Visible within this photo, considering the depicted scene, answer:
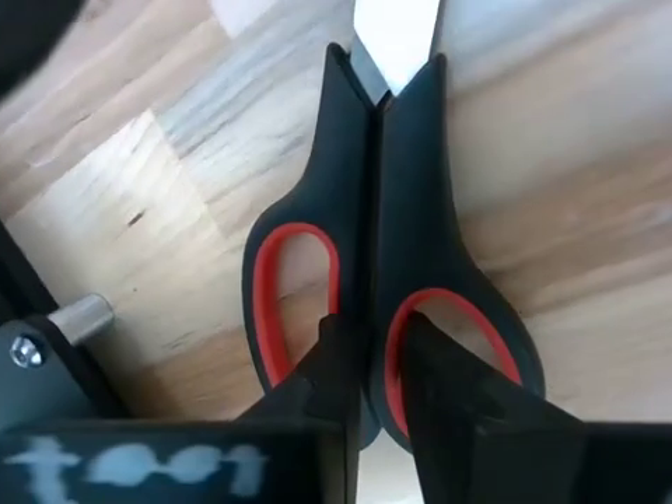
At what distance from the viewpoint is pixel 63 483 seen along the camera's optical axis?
36mm

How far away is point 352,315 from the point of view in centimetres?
10.1

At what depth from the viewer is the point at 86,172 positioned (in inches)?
4.65

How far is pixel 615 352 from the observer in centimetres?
9.4

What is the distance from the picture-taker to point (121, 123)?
0.361 feet

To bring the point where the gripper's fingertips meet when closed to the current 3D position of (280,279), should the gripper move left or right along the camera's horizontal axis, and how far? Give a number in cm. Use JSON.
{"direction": "left", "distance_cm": 2.5}

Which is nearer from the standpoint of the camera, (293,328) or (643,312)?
(643,312)

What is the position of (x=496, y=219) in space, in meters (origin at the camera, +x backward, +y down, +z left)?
(-0.092, -0.007, -0.033)

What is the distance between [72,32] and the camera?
10.5cm

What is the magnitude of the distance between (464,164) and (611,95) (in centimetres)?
2.8

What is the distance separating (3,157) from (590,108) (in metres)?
0.144

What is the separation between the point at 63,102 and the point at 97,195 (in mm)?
24

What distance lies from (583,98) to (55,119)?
4.75 inches

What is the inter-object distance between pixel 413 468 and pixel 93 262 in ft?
0.342

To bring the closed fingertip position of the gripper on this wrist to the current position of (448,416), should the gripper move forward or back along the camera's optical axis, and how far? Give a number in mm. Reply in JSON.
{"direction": "back", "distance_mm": 36}

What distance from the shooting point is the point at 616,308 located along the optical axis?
9.1cm

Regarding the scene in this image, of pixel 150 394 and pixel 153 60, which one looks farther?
pixel 150 394

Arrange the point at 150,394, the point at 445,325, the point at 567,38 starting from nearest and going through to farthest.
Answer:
the point at 567,38, the point at 445,325, the point at 150,394

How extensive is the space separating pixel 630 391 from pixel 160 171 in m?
0.118

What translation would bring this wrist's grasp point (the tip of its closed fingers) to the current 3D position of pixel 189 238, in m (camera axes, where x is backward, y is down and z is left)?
(-0.006, -0.024, 0.049)

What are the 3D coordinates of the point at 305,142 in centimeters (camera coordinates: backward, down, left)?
(-9.8, -2.4, 0.6)

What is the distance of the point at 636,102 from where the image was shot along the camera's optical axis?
3.07 inches

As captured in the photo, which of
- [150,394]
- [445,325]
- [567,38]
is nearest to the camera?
[567,38]

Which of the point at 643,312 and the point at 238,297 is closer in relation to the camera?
the point at 643,312

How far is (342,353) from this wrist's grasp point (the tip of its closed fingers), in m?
0.029

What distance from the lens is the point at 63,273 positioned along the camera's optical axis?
13.3 centimetres

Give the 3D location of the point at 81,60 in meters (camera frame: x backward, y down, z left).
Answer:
(-0.107, -0.045, 0.060)
